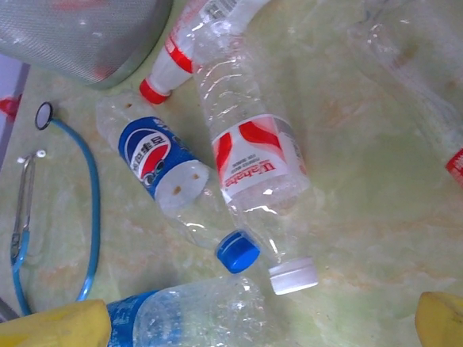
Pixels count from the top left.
- Moving the center of a region of interest from the white cap seen at column 291, row 276 over to the red cap seen at column 155, row 98, is the horizontal move to the right or left?
- Left
- If this picture were projected onto a screen, which side would the red cap seen at column 155, row 98 be on for the audience in front: left or right?
- Left
- Relative to the white cap seen at column 291, row 276, does the red cap seen at column 155, row 98 belong to the foreground or the background of the shot?
- The background
